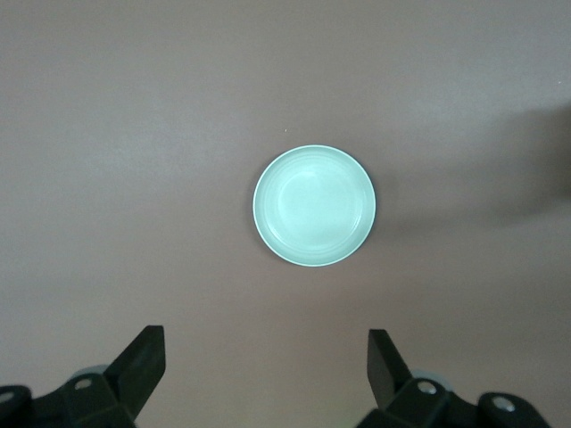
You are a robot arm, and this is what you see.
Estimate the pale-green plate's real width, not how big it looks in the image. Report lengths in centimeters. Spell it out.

eighteen centimetres

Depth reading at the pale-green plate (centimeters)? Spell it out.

fifty-four centimetres

